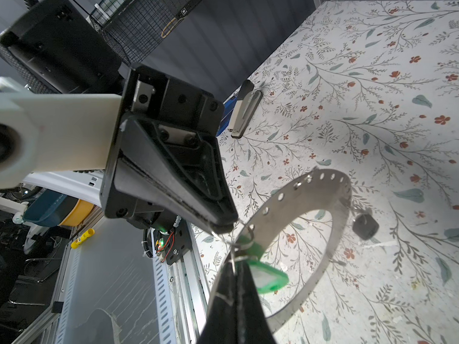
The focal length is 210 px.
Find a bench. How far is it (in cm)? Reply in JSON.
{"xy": [430, 137], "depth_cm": 30.7}
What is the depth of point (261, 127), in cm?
53.2
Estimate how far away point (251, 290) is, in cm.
7.4
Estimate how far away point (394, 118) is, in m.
0.351
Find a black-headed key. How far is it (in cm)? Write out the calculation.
Pixel: (364, 227)
Edges: (356, 234), (373, 218)
Apparent size = sqrt((373 - 356)**2 + (234 - 218)**2) = 23 px
Physical size ~ 3.3 cm
Depth = focal length * physical size / apparent size = 210 * 3.3 / 23 = 30.1 cm
